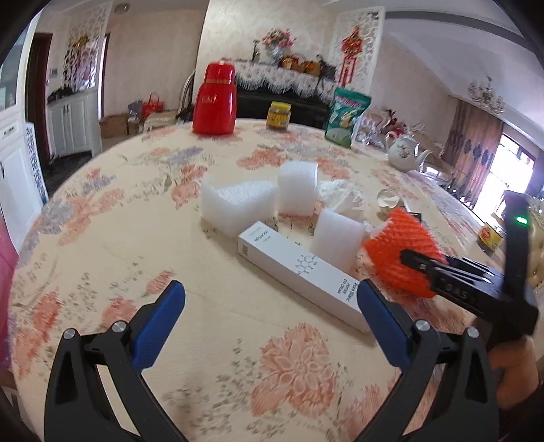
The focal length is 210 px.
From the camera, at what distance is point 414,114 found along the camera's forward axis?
310.1 centimetres

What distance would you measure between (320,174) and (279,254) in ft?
1.031

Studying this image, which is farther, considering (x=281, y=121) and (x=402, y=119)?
(x=402, y=119)

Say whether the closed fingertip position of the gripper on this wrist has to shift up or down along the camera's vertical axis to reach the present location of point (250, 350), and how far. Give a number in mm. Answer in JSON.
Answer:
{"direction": "down", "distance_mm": 63}

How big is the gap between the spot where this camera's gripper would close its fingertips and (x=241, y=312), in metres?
0.060

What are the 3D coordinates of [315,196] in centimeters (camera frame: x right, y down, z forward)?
(6.2, -3.8, 29.0)

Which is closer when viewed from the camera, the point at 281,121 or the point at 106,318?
the point at 106,318

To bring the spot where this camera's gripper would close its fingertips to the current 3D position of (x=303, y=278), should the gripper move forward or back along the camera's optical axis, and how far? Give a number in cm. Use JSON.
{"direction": "forward", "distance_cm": 4.9}

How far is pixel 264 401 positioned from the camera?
10.9cm

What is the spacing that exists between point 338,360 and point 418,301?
0.143 meters

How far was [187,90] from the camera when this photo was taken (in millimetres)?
2070

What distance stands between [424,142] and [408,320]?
5093 millimetres

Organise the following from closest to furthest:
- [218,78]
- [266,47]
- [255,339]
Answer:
1. [255,339]
2. [218,78]
3. [266,47]

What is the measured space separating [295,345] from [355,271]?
121 mm

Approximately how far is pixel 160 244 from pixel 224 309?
10.6cm

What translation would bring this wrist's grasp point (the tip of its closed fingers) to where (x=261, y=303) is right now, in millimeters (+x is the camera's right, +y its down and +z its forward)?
(-8, 36, 48)

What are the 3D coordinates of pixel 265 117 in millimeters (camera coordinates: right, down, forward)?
(-75, -1186, 2127)

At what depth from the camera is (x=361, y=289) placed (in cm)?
10.5

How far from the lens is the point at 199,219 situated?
255mm

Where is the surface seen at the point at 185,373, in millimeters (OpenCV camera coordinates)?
(-62, 108, 114)

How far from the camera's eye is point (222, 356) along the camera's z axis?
132mm

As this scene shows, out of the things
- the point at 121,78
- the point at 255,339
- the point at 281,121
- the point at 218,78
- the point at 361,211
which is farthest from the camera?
the point at 121,78

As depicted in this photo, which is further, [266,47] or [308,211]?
[266,47]

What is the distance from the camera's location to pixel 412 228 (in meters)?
0.195

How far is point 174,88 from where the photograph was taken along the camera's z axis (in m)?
2.805

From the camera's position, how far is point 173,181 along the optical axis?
321 millimetres

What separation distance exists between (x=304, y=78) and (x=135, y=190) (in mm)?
2533
